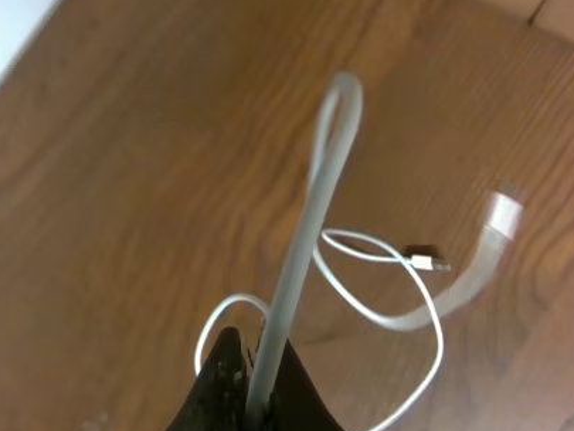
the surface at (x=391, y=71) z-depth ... 40 cm
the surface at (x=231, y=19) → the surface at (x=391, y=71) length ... 16 cm
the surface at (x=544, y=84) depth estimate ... 38 cm
